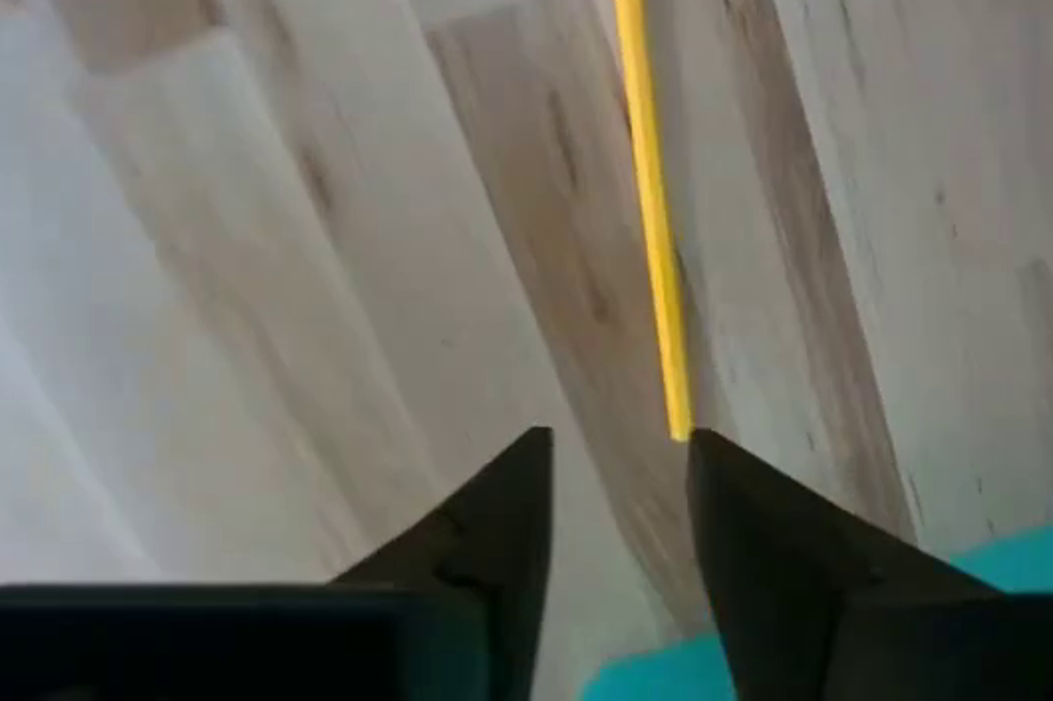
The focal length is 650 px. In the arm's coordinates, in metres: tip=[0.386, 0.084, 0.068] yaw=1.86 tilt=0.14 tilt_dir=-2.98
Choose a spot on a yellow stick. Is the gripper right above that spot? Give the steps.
Yellow stick: pixel (632, 28)
Spot straight below the gripper: (603, 359)
Error right in the image ≈ 0.006 m
Error up in the image ≈ 0.088 m
Image right, in the arm's axes = (cos(yaw), sin(yaw)) = (cos(1.86), sin(1.86)) = (-0.285, 0.958)
Image up, in the arm's axes = (-sin(yaw), cos(yaw)) = (-0.958, -0.285)
Move = error right × image right + error up × image up = 0.006 × (-0.285, 0.958) + 0.088 × (-0.958, -0.285) = (-0.086, -0.019) m
Target = tip + move = (0.386, 0.084) + (-0.086, -0.019) = (0.300, 0.065) m
Distance to move = √((-0.086)² + (-0.019)²) = 0.088 m
Lined up (within 0.02 m)? 0.088 ≥ 0.02, so no
